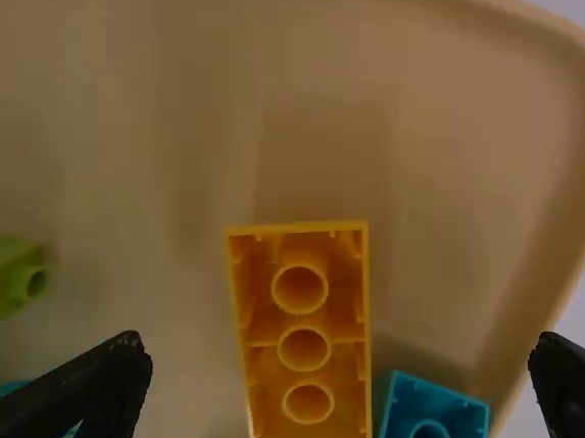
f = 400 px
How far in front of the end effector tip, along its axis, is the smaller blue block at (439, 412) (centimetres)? About 0.9cm, forward only.
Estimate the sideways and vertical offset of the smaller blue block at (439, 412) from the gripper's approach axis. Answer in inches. It's 1.2in to the right and 1.3in down.
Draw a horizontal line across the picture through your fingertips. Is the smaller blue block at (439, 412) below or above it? The smaller blue block at (439, 412) appears below the fingertips in the picture.
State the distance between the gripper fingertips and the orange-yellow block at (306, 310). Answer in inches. roughly 0.5in
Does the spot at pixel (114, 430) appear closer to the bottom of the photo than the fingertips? Yes.
